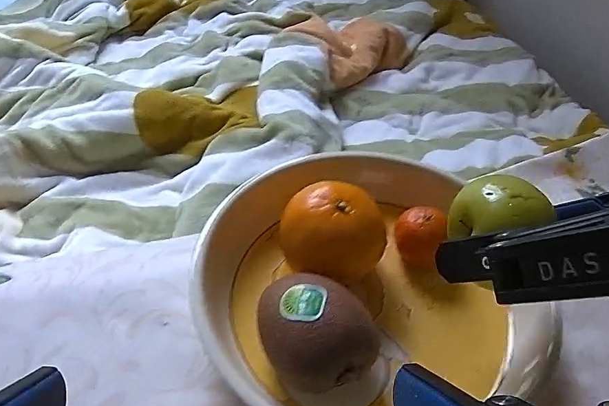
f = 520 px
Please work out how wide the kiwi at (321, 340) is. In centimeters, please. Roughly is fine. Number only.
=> 5
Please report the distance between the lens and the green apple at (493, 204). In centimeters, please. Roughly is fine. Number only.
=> 19
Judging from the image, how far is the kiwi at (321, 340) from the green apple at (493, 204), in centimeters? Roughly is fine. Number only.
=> 9
